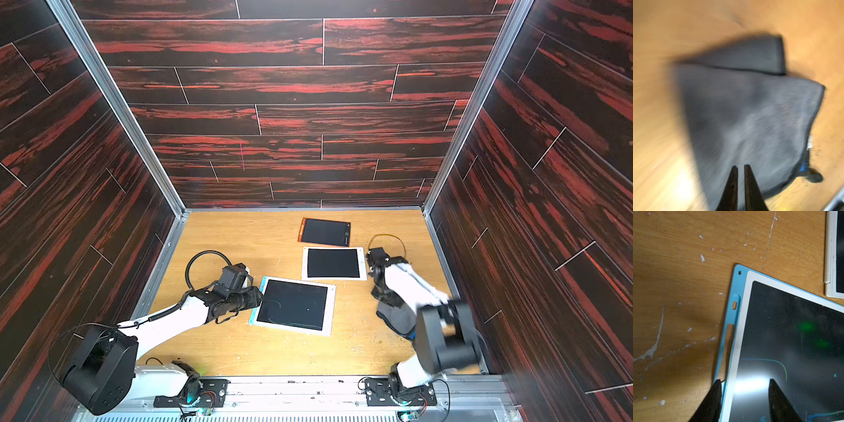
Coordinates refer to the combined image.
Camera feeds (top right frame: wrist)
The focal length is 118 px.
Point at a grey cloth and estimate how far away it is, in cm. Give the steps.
Location: (749, 109)
Opposite edges: (738, 39), (777, 194)
Size in the image = sqrt((777 - 738)^2 + (194 - 39)^2) = 160 px
Actual size ≈ 19.8 cm
Depth = focal length * actual size / size in the image = 118 * 19.8 / 160 = 14.6 cm
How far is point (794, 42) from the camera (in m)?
0.151
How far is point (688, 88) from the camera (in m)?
0.123
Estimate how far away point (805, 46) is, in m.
0.157
